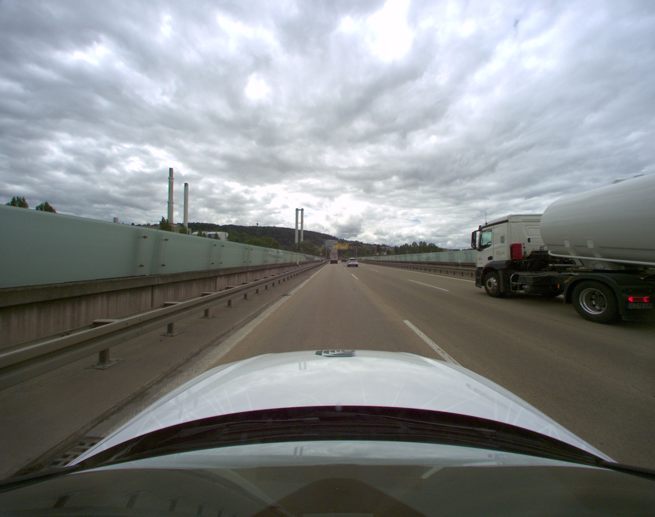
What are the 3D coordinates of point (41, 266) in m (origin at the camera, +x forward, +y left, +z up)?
(3.42, 4.05, -0.13)

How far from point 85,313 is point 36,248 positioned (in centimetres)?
122

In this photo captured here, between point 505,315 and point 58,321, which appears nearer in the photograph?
point 58,321

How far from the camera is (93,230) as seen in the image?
406 centimetres

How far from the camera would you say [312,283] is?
15.6m

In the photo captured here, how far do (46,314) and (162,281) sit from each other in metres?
2.17

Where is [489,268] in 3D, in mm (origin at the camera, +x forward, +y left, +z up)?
(9955, -6395, -475)

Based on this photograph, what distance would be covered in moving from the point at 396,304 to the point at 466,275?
14978 mm

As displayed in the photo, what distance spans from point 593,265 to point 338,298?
7.41m

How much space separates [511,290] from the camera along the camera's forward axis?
27.6 feet

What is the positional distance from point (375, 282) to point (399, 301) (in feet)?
22.7

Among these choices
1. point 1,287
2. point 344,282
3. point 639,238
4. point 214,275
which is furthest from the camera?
point 344,282

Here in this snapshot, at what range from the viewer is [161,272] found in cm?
582

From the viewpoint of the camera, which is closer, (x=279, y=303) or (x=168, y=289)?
(x=168, y=289)

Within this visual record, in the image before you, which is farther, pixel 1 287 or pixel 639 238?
pixel 639 238

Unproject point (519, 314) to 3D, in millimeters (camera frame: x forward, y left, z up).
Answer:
(6451, -4922, -1501)

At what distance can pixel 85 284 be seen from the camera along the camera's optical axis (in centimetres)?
391

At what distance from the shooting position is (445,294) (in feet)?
33.8

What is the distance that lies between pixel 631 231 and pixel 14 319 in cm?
1065

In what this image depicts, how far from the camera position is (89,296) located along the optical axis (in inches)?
160

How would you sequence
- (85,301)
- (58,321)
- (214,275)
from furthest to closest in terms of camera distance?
(214,275), (85,301), (58,321)

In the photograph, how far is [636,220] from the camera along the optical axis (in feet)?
16.6

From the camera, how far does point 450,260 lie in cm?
2358
